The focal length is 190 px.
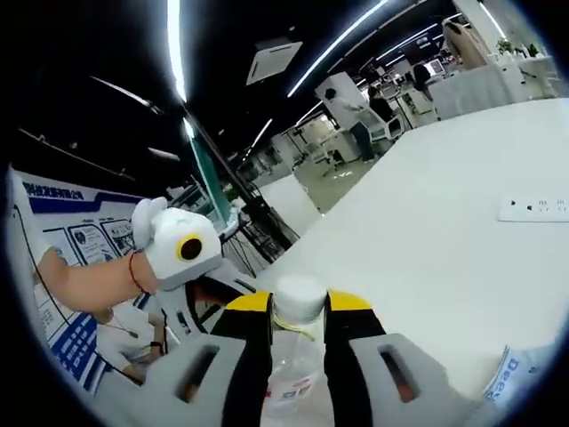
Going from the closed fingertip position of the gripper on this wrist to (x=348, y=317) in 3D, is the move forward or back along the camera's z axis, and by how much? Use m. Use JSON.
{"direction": "back", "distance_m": 0.053}

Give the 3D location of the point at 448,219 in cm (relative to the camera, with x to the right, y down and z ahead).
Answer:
(24.4, 1.9, 22.3)

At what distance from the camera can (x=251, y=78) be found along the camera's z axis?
261.5cm

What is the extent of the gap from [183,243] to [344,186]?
10.423 ft

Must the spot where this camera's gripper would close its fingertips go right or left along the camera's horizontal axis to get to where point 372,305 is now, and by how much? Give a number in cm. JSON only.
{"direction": "right", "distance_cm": 9.1}

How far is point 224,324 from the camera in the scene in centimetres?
6.5

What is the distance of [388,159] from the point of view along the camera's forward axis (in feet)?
1.996

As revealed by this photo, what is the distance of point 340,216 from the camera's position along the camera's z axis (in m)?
0.485

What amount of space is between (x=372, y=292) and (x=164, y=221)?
0.847 ft

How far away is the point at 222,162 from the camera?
0.529 meters

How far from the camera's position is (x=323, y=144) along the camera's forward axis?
444.1 cm

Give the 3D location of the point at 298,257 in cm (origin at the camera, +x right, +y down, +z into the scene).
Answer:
(0.9, 12.2, 44.3)

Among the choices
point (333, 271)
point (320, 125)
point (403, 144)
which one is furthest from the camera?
point (320, 125)

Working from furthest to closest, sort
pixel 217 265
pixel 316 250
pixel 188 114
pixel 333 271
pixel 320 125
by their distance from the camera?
pixel 320 125 → pixel 188 114 → pixel 316 250 → pixel 333 271 → pixel 217 265

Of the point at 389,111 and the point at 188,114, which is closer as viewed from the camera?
the point at 188,114

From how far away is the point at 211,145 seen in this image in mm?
504

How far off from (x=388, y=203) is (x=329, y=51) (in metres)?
4.499

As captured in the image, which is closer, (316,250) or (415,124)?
(316,250)

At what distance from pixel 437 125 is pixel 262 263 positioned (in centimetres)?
173.8

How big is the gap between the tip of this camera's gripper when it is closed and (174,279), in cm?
11.6

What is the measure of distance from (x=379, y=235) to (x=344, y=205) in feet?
0.729

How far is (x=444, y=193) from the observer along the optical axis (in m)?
0.274

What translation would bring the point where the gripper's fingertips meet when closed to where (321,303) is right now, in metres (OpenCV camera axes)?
(0.005, 0.003, -0.026)

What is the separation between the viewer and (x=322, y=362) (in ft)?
0.551

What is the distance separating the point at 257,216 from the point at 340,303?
509mm

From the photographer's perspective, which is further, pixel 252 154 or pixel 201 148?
pixel 252 154

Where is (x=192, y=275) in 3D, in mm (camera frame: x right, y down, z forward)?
(-93, 62, 145)
